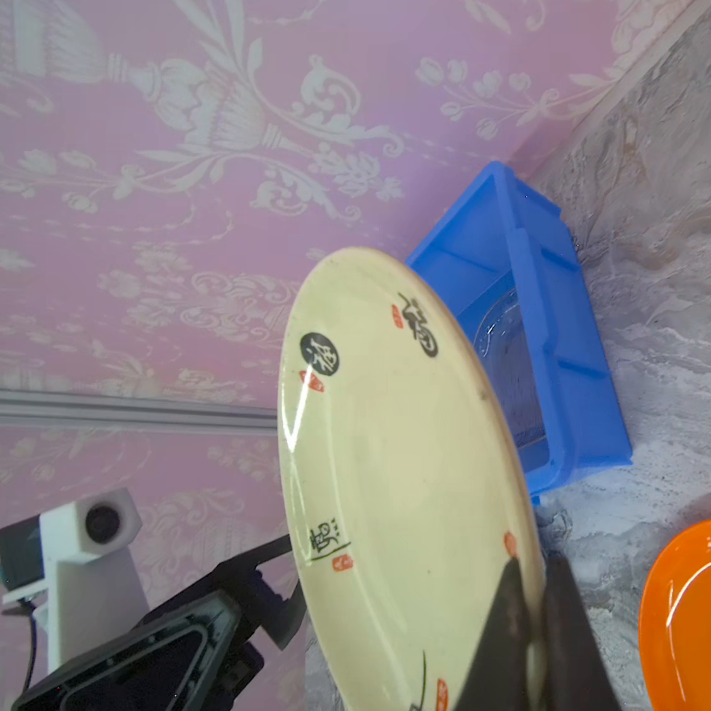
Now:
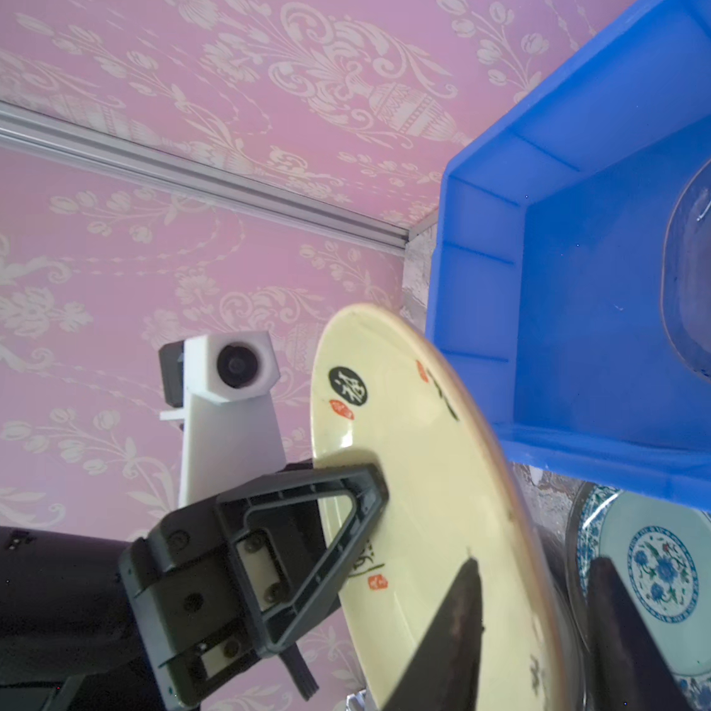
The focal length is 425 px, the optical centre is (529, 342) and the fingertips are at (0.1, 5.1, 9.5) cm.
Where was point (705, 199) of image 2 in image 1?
[488, 338]
